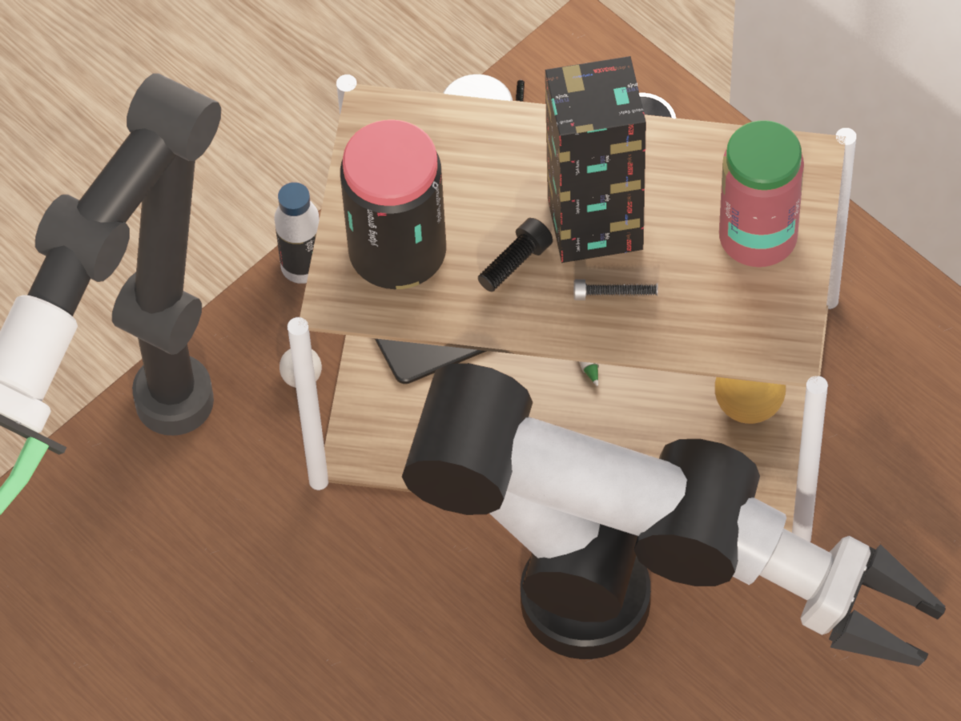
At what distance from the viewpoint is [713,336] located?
3222 mm

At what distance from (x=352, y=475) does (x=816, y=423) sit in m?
0.481

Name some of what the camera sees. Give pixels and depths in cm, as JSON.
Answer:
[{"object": "bottle", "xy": [295, 231], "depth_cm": 351.5}, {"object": "box", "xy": [595, 159], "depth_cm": 312.9}]

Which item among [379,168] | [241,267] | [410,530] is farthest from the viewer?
[241,267]

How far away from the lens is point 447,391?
10.436 feet

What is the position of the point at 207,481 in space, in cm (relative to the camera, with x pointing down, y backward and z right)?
(11.4, -348.6, -25.5)

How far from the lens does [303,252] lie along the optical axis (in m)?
3.546

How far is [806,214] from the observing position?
3283 mm

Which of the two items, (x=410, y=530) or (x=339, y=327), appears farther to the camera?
(x=410, y=530)

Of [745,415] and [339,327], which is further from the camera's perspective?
[745,415]

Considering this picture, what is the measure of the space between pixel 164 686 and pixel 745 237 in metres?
0.675

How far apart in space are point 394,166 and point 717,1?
146.2cm

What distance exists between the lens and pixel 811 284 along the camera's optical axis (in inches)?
127.79

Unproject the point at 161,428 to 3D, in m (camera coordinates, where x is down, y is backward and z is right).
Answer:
(0.064, -3.498, -0.300)

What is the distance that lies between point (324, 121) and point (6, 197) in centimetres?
39.0

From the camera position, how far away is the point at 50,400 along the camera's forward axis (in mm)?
4273

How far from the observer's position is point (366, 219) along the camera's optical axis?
315.9cm

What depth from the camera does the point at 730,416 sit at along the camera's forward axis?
3.468 m
